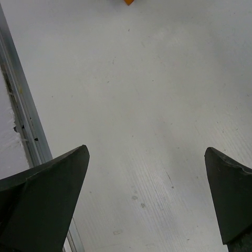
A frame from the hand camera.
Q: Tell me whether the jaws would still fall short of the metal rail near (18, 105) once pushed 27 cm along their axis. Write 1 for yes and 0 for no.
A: 0
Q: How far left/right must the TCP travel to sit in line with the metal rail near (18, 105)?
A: Left 24 cm
